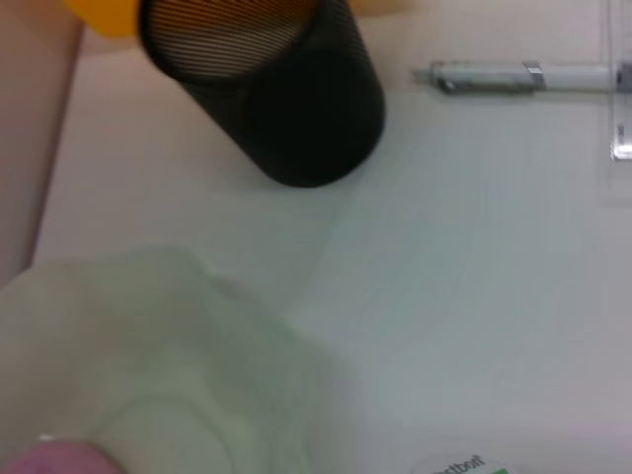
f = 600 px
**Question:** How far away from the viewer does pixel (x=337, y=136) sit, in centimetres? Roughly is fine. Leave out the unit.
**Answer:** 28

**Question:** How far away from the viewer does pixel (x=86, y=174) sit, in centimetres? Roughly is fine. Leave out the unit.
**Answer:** 37

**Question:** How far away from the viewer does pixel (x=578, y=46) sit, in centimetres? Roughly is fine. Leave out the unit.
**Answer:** 29

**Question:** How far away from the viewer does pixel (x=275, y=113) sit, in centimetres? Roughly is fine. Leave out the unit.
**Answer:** 25

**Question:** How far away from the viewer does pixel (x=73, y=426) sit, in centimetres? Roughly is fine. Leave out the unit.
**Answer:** 31

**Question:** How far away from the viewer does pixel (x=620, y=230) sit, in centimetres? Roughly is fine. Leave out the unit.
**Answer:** 26

